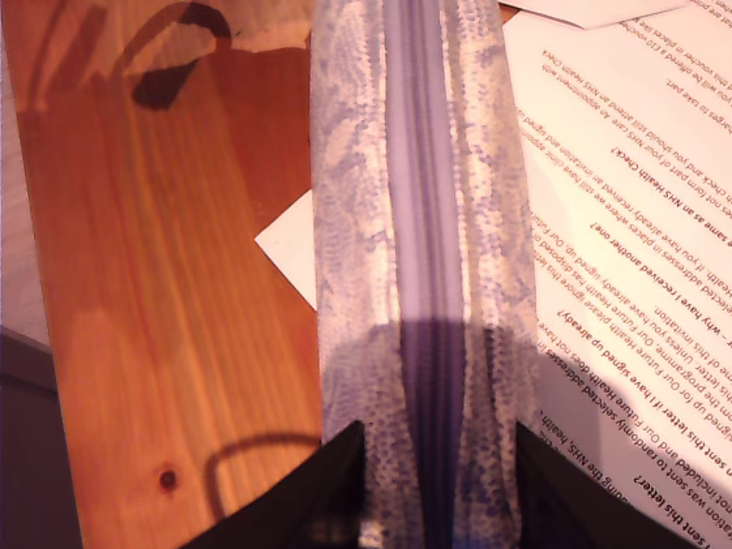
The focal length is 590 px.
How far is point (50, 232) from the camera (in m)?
0.230
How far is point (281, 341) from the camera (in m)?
0.204
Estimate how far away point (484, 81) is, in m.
0.131
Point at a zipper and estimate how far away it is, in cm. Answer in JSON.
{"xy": [419, 140], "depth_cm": 12.0}
